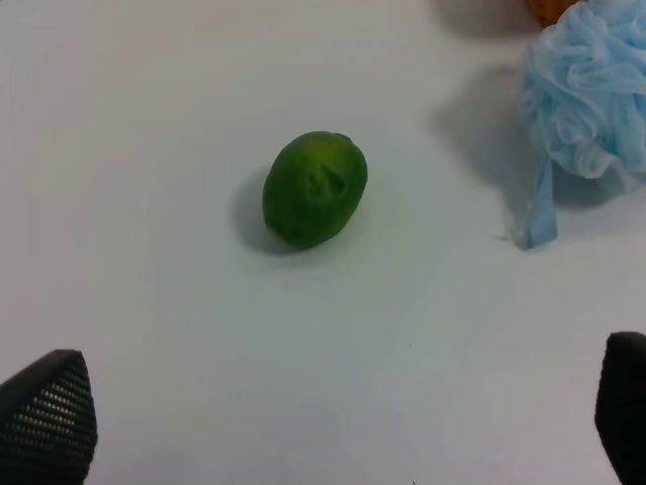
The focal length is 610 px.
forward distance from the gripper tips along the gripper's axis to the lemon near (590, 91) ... 19.0 centimetres.
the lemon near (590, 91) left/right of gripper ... Right.
